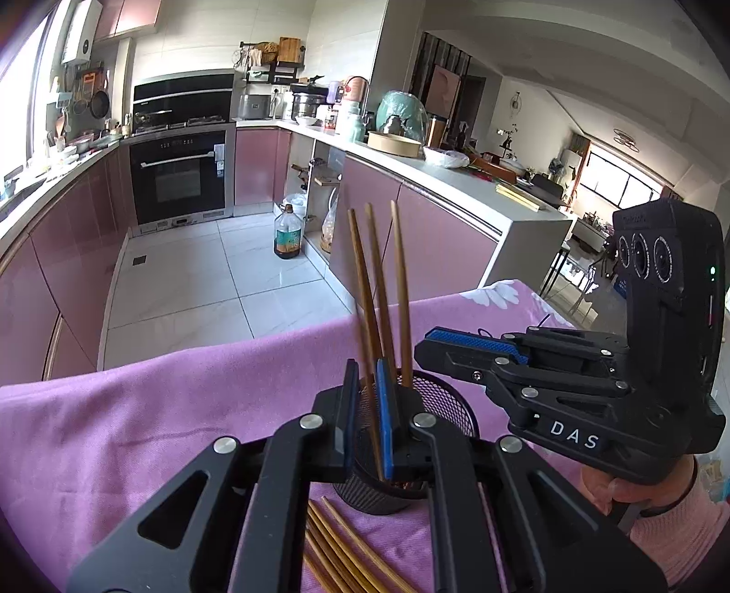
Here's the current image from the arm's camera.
Prompt: Estimate the camera's range to point <180, 126>. Measure in feet.
Response: 4.6ft.

Prompt: Find the depth of point <271, 163>. Measure in feet.
Response: 6.4ft.

Prompt: Estimate the camera's range to point <297, 115>. Measure in feet.
Response: 5.3ft.

Prompt: Can you tell me which is farther away, point <512, 124> or point <199, 317>?
Response: Point <512, 124>.

Prompt: What depth would a depth sensor at the camera report for point <455, 222> in feet?
Response: 2.5ft.

Prompt: How far away does point <167, 472> sit from the point where this was shot in feet?
Response: 0.5ft.

Prompt: Point <180, 126> is how far from point <297, 115> in feet?
Response: 2.8ft.

Prompt: How long would a straight line from point <167, 472> to point <271, 163> be in feet?
Response: 7.3ft.

